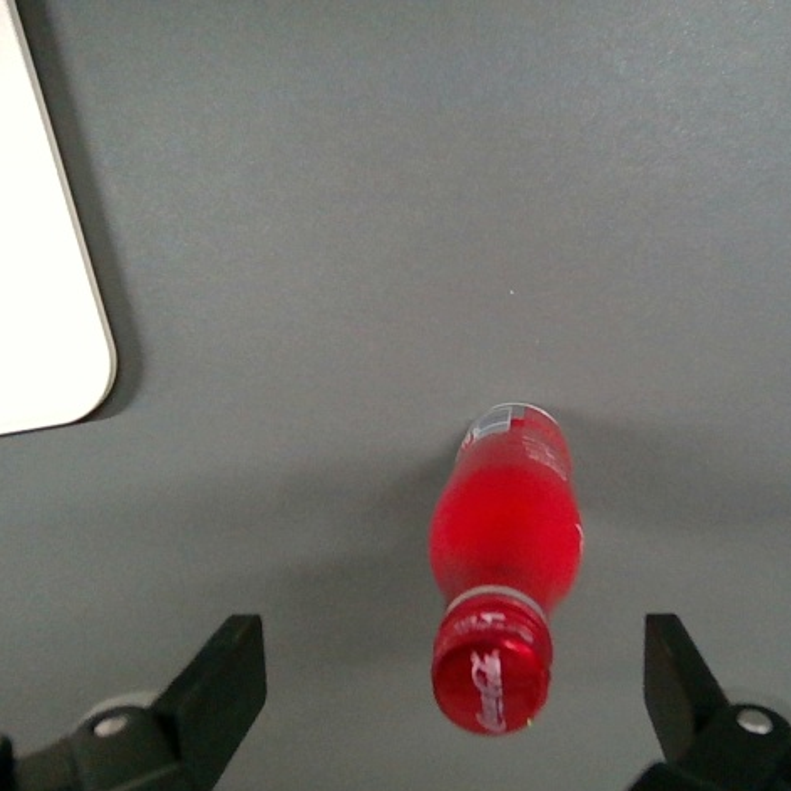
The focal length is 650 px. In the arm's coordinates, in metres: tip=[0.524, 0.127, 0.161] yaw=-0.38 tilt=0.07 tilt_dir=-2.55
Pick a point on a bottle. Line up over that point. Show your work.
Bottle: pixel (504, 546)
Going straight down, the gripper lands at: (447, 626)
Error right in the image ~ 0.014 m
Error up in the image ~ 0.009 m
Image right, in the arm's axes = (cos(yaw), sin(yaw)) = (cos(-0.38), sin(-0.38)) = (0.929, -0.371)
Image up, in the arm's axes = (-sin(yaw), cos(yaw)) = (0.371, 0.929)
Move = error right * image right + error up * image up = 0.014 * (0.929, -0.371) + 0.009 * (0.371, 0.929) = (0.016, 0.003) m
Target = tip + move = (0.524, 0.127) + (0.016, 0.003) = (0.540, 0.130) m
Distance to move = sqrt(0.016**2 + 0.003**2) = 0.016 m
Lined up before moving (within 0.02 m)? 0.016 < 0.02, so yes
